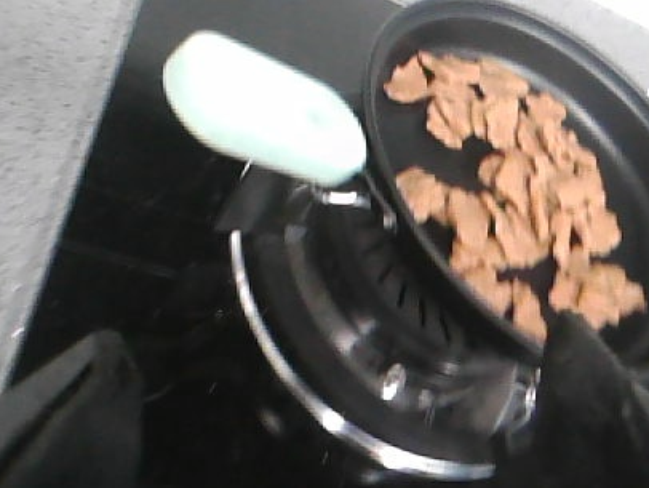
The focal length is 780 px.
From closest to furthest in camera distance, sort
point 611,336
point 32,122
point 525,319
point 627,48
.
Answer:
point 525,319
point 611,336
point 32,122
point 627,48

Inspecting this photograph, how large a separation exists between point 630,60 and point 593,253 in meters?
0.288

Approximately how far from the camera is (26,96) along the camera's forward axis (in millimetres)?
314

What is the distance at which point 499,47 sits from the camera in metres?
0.338

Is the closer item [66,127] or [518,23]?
[66,127]

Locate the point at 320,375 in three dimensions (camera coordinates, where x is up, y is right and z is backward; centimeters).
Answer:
(-4.8, -0.1, -28.9)

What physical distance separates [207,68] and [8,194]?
13.5 centimetres

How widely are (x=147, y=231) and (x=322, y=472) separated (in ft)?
0.367

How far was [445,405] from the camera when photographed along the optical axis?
1.014 feet

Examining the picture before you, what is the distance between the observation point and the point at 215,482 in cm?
26.9

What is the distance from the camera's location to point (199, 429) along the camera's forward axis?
10.83 inches

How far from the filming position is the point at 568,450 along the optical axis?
0.332ft

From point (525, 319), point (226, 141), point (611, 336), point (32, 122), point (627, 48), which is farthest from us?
point (627, 48)

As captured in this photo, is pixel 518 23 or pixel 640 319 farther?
pixel 518 23

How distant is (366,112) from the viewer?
0.258m

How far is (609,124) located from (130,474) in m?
0.297

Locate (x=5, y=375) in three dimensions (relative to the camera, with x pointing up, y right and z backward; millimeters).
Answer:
(-42, -102, -259)

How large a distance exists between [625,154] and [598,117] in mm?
21

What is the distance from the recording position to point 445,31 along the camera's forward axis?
1.052 ft

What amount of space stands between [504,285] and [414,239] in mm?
48

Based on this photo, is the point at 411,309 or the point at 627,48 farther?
the point at 627,48

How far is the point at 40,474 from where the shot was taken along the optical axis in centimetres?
8.2

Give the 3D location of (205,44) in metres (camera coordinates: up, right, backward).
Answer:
(0.049, -0.029, -0.194)
